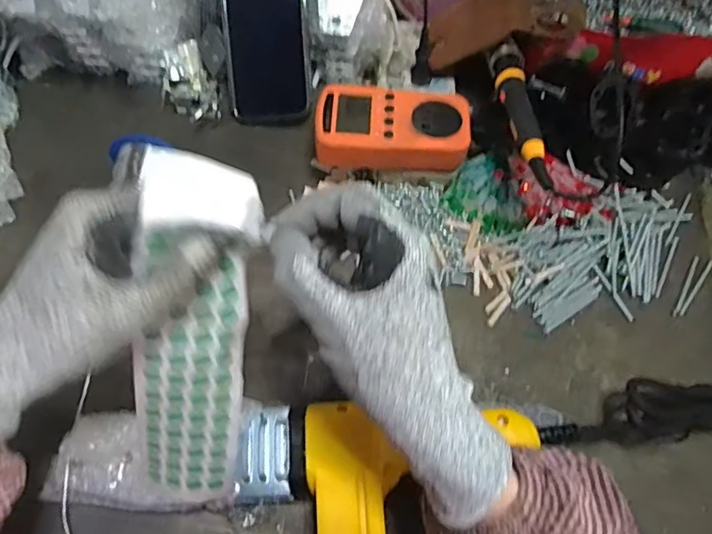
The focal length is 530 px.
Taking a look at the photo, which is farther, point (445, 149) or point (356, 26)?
point (356, 26)

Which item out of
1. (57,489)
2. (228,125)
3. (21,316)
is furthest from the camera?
(228,125)

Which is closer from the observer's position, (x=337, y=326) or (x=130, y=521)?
(x=337, y=326)

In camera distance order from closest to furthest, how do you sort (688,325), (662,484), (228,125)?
(662,484), (688,325), (228,125)

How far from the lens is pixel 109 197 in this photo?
241 mm

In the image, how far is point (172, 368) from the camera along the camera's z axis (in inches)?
11.40

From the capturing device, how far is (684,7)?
21.51 inches

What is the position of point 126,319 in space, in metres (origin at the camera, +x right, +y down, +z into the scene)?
(-0.105, 0.024, 0.238)

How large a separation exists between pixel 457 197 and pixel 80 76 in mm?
390

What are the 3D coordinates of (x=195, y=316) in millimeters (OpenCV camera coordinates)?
(-87, 27, 285)

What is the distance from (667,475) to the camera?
0.406 meters

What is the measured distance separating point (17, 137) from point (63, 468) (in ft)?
1.033

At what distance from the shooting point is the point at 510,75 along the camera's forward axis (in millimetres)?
459

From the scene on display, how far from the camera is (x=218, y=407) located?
0.307 m

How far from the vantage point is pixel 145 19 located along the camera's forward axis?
0.458 m

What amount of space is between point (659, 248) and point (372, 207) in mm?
343

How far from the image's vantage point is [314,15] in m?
0.485

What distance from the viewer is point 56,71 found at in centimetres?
52.3

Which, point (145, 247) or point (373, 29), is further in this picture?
point (373, 29)

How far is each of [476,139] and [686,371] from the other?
0.853 feet

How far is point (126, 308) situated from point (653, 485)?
38.5 cm

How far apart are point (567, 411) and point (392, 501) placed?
0.503 feet

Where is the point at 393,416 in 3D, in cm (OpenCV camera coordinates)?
(1.6, 6.5, 23.6)
